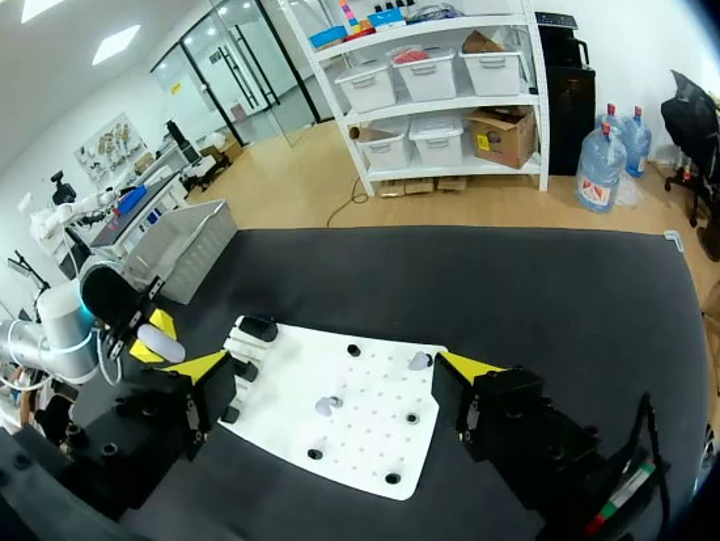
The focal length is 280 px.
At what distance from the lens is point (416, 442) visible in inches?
8.36

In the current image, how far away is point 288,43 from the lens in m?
2.458

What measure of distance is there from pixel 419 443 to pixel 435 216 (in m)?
1.419

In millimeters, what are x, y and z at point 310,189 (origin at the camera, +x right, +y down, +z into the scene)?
(-394, -658, 2157)

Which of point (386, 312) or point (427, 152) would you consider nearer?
point (386, 312)

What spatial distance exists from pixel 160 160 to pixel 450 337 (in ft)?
14.272

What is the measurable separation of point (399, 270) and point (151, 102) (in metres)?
5.132

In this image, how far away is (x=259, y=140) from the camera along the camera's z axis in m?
3.716

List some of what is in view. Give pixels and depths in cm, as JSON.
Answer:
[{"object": "board", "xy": [372, 452], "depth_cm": 21.7}]

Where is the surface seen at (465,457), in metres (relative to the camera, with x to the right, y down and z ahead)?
(0.096, 0.166, 0.191)

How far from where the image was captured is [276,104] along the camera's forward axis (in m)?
3.070

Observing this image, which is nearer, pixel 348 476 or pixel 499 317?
pixel 348 476

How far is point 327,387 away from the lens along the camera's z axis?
0.906ft

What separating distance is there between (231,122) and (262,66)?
3.708ft

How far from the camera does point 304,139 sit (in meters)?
3.036

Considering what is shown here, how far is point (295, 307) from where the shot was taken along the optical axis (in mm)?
376

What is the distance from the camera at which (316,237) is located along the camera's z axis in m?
0.462

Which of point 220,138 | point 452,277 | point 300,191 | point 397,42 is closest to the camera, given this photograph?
point 452,277
